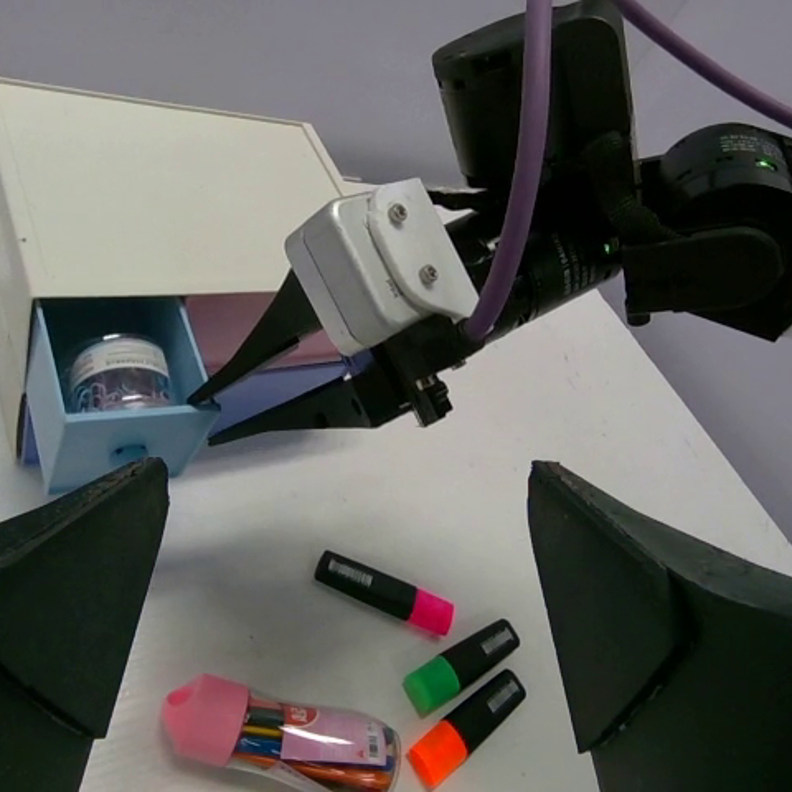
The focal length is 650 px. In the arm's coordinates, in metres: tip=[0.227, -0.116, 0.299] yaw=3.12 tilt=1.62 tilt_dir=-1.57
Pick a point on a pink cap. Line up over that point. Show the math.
Pink cap: pixel (205, 710)
Going straight down, the gripper lands at: (121, 761)
Error right in the image ~ 0.032 m
Error up in the image ~ 0.021 m
Image right, in the arm's axes = (cos(yaw), sin(yaw)) = (cos(3.12), sin(3.12)) = (-1.000, 0.022)
Image up, in the arm's axes = (-sin(yaw), cos(yaw)) = (-0.022, -1.000)
Move = error right * image right + error up * image up = 0.032 * (-1.000, 0.022) + 0.021 * (-0.022, -1.000) = (-0.032, -0.020) m
Target = tip + move = (0.227, -0.116) + (-0.032, -0.020) = (0.195, -0.136) m
Distance to move = sqrt((-0.032)**2 + (-0.020)**2) = 0.038 m
Already lined up (within 0.02 m)? 0.038 >= 0.02, so no
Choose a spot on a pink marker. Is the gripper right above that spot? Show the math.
Pink marker: pixel (358, 581)
Going straight down, the gripper lands at: (121, 761)
Error right in the image ~ 0.129 m
Error up in the image ~ 0.126 m
Image right, in the arm's axes = (cos(yaw), sin(yaw)) = (cos(3.12), sin(3.12)) = (-1.000, 0.022)
Image up, in the arm's axes = (-sin(yaw), cos(yaw)) = (-0.022, -1.000)
Move = error right * image right + error up * image up = 0.129 * (-1.000, 0.022) + 0.126 * (-0.022, -1.000) = (-0.132, -0.123) m
Target = tip + move = (0.227, -0.116) + (-0.132, -0.123) = (0.095, -0.239) m
Distance to move = sqrt((-0.132)**2 + (-0.123)**2) = 0.180 m
Lined up (within 0.02 m)? 0.180 >= 0.02, so no
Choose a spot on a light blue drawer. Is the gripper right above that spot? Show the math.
Light blue drawer: pixel (80, 446)
Going straight down, the gripper lands at: (121, 761)
Error right in the image ~ -0.067 m
Error up in the image ~ 0.099 m
Image right, in the arm's axes = (cos(yaw), sin(yaw)) = (cos(3.12), sin(3.12)) = (-1.000, 0.022)
Image up, in the arm's axes = (-sin(yaw), cos(yaw)) = (-0.022, -1.000)
Move = error right * image right + error up * image up = -0.067 * (-1.000, 0.022) + 0.099 * (-0.022, -1.000) = (0.065, -0.100) m
Target = tip + move = (0.227, -0.116) + (0.065, -0.100) = (0.292, -0.216) m
Distance to move = sqrt(0.065**2 + (-0.100)**2) = 0.119 m
Lined up (within 0.02 m)? 0.119 >= 0.02, so no
